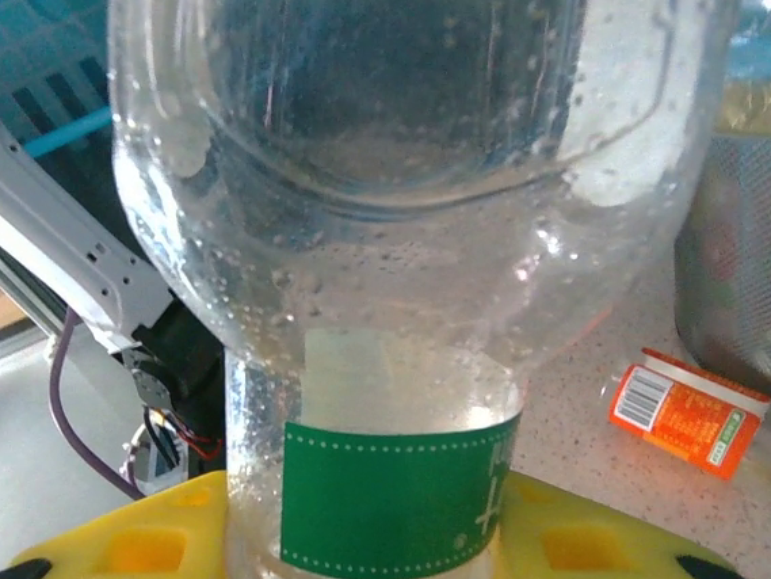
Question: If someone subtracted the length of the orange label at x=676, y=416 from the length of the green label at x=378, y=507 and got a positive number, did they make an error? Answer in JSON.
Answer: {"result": "yes"}

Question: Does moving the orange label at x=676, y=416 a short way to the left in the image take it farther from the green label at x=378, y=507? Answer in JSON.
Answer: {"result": "no"}

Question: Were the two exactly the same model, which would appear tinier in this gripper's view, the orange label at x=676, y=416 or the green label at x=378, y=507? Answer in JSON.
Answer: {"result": "the orange label"}

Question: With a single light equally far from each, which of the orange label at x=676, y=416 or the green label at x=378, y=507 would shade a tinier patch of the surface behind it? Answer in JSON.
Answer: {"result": "the green label"}

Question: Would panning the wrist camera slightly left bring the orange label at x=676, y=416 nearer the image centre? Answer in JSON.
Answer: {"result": "no"}

